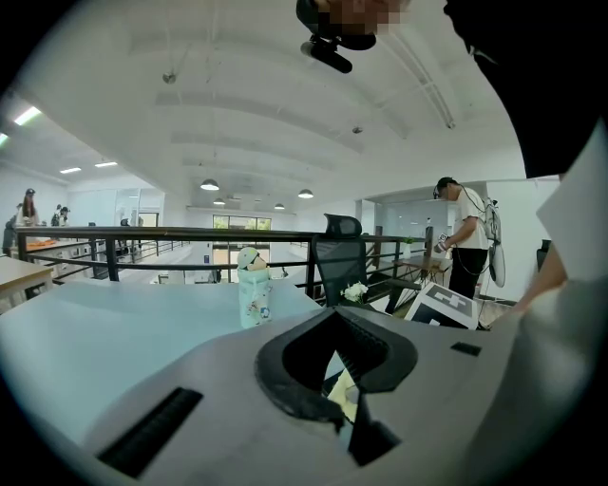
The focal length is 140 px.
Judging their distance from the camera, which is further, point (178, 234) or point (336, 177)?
point (336, 177)

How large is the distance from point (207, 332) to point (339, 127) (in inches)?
171.76

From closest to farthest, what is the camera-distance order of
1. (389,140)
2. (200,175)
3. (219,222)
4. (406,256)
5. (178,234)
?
(178,234) < (406,256) < (389,140) < (200,175) < (219,222)

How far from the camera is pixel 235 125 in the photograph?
2909 mm

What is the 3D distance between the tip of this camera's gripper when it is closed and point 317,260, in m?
0.742

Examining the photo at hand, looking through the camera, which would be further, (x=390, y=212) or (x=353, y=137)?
(x=390, y=212)

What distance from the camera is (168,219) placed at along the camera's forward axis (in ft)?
12.814

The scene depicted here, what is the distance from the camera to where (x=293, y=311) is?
44.9 cm

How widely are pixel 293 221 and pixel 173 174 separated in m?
5.108

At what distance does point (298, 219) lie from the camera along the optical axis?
6.523m

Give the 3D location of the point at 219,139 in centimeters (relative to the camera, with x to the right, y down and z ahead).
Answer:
(-226.0, -276.9, 327.6)

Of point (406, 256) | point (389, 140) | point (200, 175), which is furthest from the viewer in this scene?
point (200, 175)

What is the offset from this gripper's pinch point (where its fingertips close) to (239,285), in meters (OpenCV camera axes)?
(-0.154, 0.067, 0.215)

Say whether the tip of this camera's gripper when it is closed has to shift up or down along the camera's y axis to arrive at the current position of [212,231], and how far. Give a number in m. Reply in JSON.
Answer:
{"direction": "up", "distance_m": 0.083}

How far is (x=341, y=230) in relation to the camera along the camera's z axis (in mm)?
976

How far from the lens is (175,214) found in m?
4.267

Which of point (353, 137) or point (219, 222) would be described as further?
point (219, 222)

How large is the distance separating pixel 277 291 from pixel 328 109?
3.679 metres

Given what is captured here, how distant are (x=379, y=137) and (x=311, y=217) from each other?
3.954m

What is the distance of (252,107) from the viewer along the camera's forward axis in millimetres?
2405

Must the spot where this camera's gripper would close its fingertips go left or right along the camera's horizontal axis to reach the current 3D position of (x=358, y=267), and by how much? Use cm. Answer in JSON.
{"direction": "right", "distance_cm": 42.9}

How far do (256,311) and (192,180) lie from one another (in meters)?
6.589

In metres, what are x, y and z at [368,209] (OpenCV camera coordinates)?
(2.408, -0.948, 4.676)

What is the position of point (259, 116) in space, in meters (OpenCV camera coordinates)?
(-0.928, -2.818, 2.690)

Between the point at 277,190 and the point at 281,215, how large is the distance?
1213 mm

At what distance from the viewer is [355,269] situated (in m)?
0.974

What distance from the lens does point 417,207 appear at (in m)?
3.549
